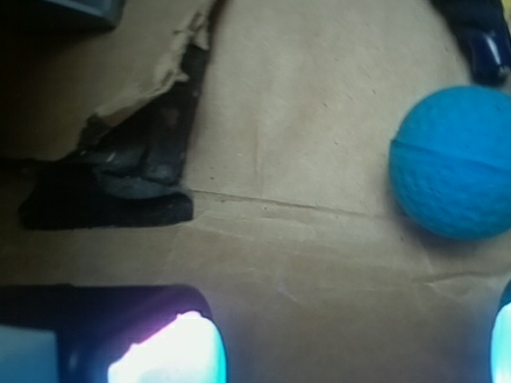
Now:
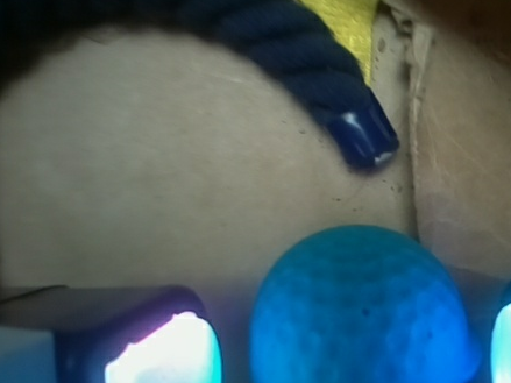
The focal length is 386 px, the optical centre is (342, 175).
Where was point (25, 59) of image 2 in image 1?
moved
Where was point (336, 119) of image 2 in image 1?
moved
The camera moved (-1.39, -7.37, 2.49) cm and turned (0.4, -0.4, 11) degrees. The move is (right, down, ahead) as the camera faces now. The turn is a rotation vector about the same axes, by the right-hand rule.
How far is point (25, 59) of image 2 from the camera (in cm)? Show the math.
In image 1: it moved, so can't triangulate
Depth by eye ≈ 8.6 cm
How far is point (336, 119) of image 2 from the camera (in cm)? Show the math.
In image 1: it moved, so can't triangulate
Depth by eye ≈ 8.3 cm
